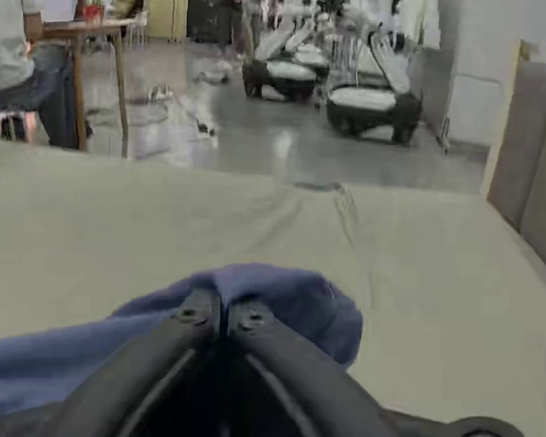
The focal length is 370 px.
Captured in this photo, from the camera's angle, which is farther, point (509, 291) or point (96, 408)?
point (509, 291)

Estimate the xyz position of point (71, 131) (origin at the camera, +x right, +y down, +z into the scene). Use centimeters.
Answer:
(-96.7, -38.4, 157.1)

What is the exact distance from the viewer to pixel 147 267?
523mm

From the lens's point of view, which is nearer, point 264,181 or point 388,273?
point 388,273

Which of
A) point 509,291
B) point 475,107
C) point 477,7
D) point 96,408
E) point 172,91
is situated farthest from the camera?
point 172,91

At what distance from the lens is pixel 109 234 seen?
1.876 feet

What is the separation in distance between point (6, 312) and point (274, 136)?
2254 mm

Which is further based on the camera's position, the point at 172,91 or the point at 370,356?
the point at 172,91

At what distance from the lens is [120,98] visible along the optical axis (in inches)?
82.24

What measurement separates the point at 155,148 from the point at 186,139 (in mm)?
240

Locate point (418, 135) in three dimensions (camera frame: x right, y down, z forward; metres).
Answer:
(1.200, -0.624, 2.845)

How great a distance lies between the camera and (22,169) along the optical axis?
69.8 cm

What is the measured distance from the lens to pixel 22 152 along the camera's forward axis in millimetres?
767

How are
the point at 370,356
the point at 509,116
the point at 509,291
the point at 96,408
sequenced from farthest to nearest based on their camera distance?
the point at 509,116 → the point at 509,291 → the point at 370,356 → the point at 96,408

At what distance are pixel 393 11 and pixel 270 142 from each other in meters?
1.263

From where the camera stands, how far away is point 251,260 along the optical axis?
0.571m

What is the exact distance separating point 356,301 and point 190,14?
705.9 cm

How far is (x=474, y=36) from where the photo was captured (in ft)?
7.274

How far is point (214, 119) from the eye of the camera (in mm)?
2705

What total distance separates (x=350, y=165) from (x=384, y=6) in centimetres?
111.2

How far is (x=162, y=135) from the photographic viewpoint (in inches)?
90.44

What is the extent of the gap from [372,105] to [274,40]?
134.9 centimetres

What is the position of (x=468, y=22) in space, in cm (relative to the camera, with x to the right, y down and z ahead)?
(145.0, -130.0, 217.3)
